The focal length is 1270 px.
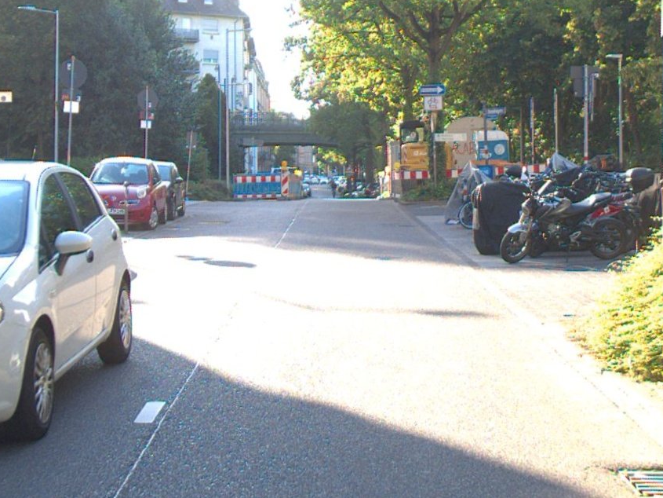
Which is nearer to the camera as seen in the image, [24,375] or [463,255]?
[24,375]

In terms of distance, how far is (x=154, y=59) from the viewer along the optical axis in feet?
186

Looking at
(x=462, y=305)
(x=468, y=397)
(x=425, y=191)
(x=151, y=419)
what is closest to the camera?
(x=151, y=419)

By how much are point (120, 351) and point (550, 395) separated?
336 centimetres

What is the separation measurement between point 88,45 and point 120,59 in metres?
1.99

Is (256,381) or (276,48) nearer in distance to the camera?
(256,381)

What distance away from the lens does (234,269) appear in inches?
687

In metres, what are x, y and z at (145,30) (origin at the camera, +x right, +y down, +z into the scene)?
(-8.98, -10.03, 60.82)

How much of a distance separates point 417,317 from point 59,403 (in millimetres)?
5281

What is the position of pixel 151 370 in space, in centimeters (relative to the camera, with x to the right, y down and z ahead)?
(-130, 83, 926)

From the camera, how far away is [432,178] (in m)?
40.8

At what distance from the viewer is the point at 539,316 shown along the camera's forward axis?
1246 centimetres

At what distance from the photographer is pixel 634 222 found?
1846 cm

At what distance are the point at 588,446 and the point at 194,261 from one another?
13.0 meters

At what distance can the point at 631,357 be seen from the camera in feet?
30.2

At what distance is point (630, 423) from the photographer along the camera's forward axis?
747cm

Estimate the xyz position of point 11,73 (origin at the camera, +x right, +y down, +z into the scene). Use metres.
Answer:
(-13.97, -7.28, 55.28)

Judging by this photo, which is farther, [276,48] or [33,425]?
[276,48]

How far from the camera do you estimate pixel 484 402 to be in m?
8.14

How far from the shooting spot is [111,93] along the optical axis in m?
57.0

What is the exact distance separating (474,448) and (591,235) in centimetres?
1204

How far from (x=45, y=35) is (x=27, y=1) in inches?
78.7

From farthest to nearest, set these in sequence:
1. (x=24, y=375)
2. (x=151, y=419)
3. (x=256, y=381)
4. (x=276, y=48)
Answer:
1. (x=276, y=48)
2. (x=256, y=381)
3. (x=151, y=419)
4. (x=24, y=375)
